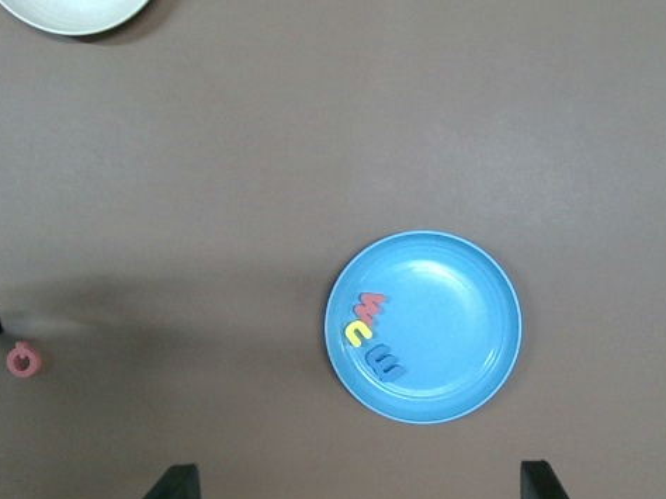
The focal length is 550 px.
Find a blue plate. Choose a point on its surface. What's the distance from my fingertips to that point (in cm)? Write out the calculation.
Where the fingertips would meet: pixel (362, 470), depth ≈ 16.4 cm
Blue plate: pixel (425, 329), depth ≈ 56.4 cm
Forward = object depth - fingertip depth = 56.4 - 16.4 = 40.0 cm
Right of the fingertips ≈ 3.9 cm
Down from the fingertips ≈ 0.0 cm
Straight-line distance = √(forward² + right² + down²) = √(40.0² + 3.9² + 0.0²) = 40.2 cm
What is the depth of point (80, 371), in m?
0.58
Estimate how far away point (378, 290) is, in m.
0.56
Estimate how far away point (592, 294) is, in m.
0.56
